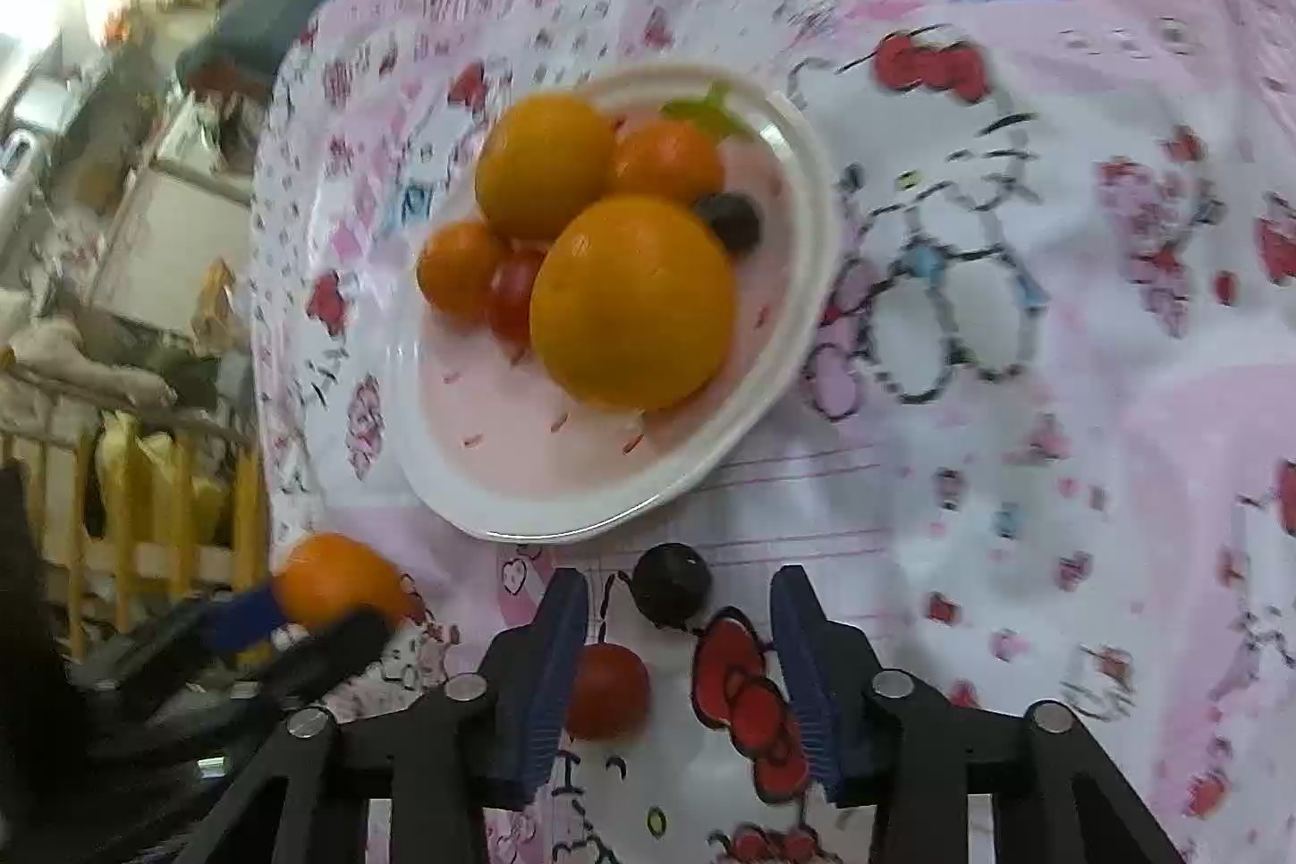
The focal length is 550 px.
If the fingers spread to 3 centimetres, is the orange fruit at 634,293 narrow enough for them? no
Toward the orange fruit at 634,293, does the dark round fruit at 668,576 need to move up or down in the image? up
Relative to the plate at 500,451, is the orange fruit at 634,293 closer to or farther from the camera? closer
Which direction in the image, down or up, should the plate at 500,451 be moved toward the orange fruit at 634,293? up
